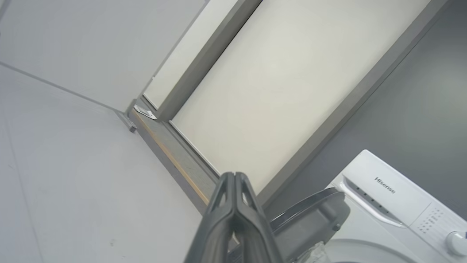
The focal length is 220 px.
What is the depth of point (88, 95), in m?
1.675
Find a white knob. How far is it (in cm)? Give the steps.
Position in the image: (459, 242)
Edge pixels: (454, 231), (464, 256)
Span in the image = sqrt((464 - 454)^2 + (256 - 231)^2) = 27 px
Real span: about 6.0 cm
Depth = focal length * real span / span in the image = 220 * 6.0 / 27 = 48.9 cm
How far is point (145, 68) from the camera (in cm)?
182.0
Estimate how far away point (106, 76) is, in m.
1.669
